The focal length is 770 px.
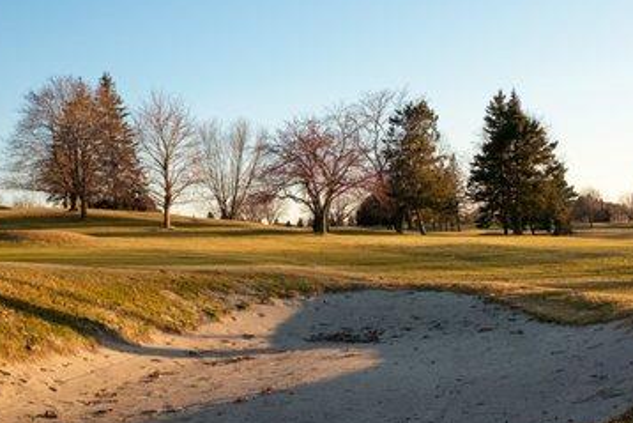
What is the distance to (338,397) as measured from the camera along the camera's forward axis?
1277 cm

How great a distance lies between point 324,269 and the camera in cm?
2882

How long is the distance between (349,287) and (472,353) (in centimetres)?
826

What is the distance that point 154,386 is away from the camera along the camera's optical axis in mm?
14101

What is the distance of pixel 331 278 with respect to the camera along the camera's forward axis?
25332mm

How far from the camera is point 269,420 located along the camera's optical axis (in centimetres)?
1156

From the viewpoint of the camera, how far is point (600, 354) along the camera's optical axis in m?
13.8

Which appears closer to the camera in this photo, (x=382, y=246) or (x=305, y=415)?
(x=305, y=415)

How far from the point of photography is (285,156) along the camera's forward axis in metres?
55.1

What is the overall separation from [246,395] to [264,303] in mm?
8721

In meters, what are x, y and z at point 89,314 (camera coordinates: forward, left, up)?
(17.15, 4.86, -2.22)

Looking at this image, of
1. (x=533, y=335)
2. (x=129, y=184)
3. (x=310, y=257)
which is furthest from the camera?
(x=129, y=184)

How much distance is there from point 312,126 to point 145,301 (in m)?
38.7

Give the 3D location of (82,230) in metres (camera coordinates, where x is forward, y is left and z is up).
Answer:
(50.25, 14.63, -1.25)

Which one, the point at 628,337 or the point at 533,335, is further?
the point at 533,335

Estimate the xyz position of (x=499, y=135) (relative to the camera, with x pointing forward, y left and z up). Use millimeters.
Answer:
(72562, -17429, 7253)

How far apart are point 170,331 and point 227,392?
5.39 metres

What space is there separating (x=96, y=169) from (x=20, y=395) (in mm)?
49137

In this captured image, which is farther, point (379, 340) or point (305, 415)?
point (379, 340)

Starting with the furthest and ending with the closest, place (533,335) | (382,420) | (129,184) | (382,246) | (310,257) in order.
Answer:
(129,184) → (382,246) → (310,257) → (533,335) → (382,420)

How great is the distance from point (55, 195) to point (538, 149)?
4341 centimetres

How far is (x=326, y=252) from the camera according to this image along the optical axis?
39.8 m

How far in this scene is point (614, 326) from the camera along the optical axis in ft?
51.0
